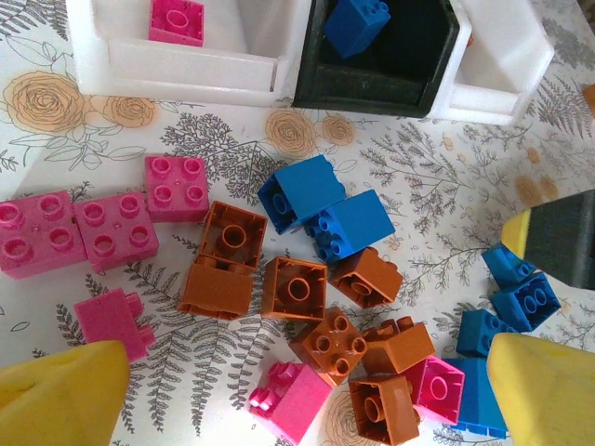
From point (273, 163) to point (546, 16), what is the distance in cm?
55.0

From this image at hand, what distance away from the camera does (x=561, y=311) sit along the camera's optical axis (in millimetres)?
324

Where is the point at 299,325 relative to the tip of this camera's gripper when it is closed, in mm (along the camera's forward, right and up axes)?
(123, -2, -27)

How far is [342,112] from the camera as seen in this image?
29.1 centimetres

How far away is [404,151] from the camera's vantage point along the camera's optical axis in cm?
30.7

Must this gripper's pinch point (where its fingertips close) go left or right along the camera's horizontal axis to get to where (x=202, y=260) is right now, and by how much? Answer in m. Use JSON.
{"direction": "left", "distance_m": 0.050}

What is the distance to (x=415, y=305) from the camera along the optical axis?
258mm

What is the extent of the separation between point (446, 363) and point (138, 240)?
0.634 feet

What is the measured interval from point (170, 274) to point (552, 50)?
1.178 ft

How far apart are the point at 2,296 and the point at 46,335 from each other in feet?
0.086

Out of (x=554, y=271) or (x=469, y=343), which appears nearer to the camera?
(x=554, y=271)

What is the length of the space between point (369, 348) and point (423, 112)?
7.31 inches

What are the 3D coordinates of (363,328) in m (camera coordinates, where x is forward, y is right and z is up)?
(0.235, 0.040, -0.068)

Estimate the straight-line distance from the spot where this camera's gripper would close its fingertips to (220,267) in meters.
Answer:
0.109

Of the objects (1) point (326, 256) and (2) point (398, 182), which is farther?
(2) point (398, 182)

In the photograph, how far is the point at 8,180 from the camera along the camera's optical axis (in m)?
0.179

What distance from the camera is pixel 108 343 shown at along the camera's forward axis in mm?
88

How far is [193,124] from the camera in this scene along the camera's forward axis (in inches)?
9.15

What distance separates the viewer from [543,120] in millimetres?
428

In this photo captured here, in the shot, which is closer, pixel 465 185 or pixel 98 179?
pixel 98 179

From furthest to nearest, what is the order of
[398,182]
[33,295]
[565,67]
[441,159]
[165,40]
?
[565,67] > [441,159] > [398,182] > [165,40] > [33,295]

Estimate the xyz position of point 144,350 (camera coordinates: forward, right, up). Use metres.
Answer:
(0.152, -0.066, -0.054)

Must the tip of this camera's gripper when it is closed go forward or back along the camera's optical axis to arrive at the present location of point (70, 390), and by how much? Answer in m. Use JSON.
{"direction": "back", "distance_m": 0.020}

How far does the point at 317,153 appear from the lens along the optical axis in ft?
0.875

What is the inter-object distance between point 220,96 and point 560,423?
0.680 ft

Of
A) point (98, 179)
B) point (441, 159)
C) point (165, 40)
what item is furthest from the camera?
point (441, 159)

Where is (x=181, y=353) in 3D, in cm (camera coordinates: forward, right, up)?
(18.6, -6.1, -6.7)
